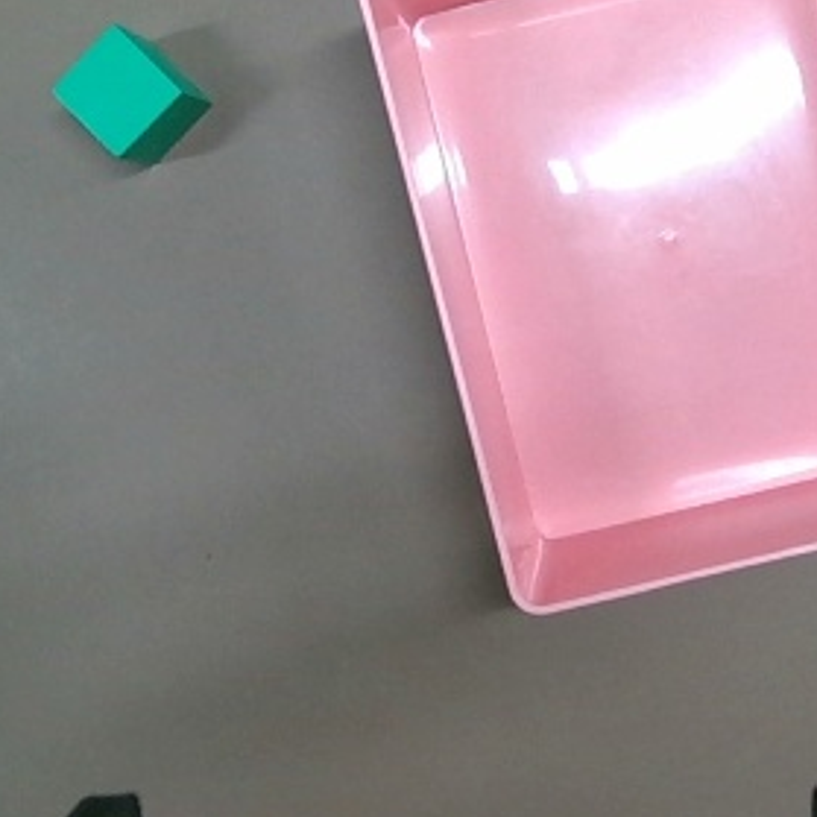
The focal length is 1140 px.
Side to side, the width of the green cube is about 6 centimeters.
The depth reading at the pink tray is 61 centimeters.
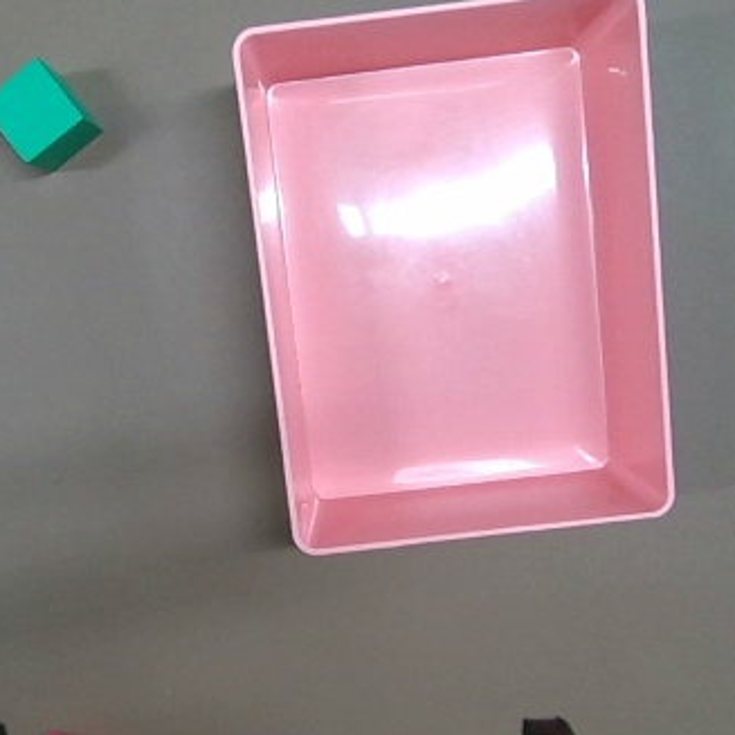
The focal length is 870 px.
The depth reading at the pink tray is 61 centimeters.
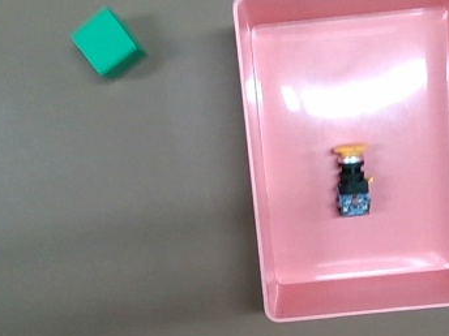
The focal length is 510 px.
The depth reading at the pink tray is 56 centimeters.
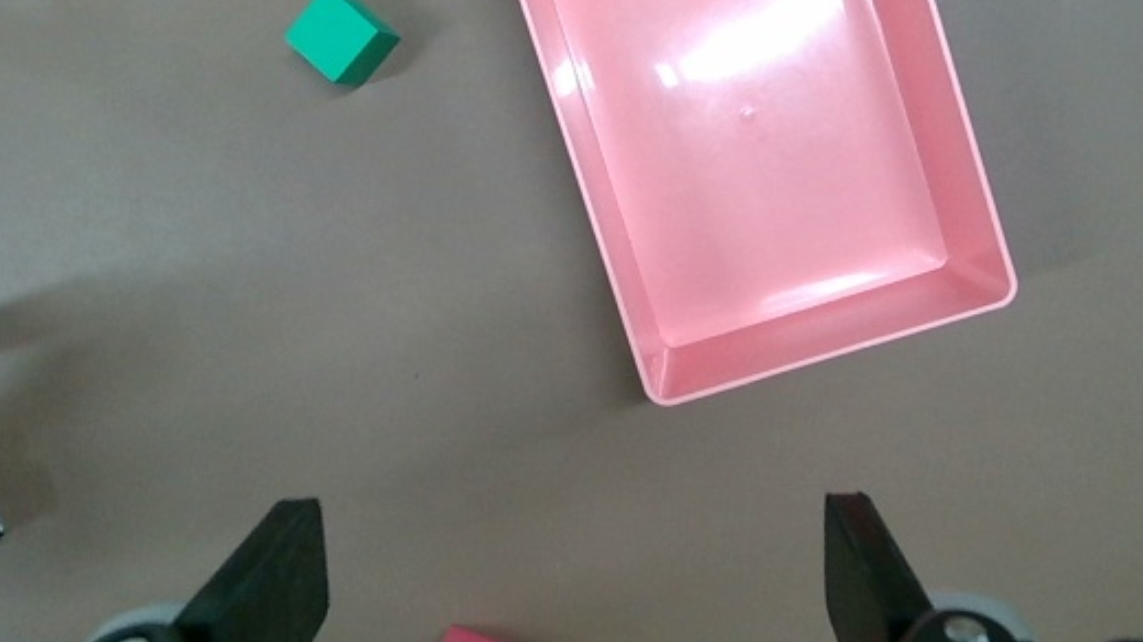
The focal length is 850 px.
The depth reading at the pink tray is 61 centimeters.
